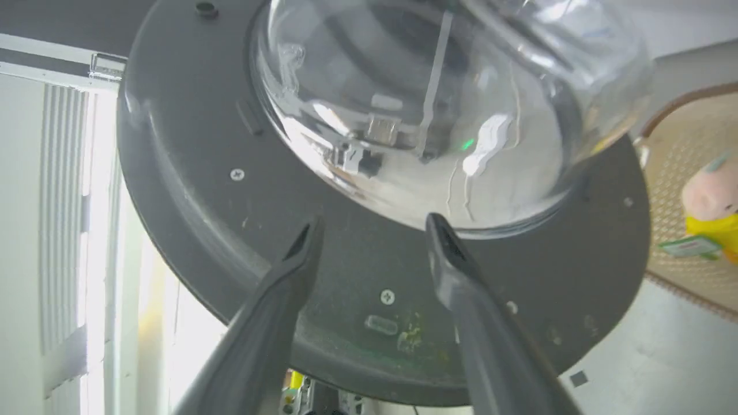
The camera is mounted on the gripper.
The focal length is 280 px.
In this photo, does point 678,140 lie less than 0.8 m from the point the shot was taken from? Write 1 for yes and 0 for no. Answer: 1
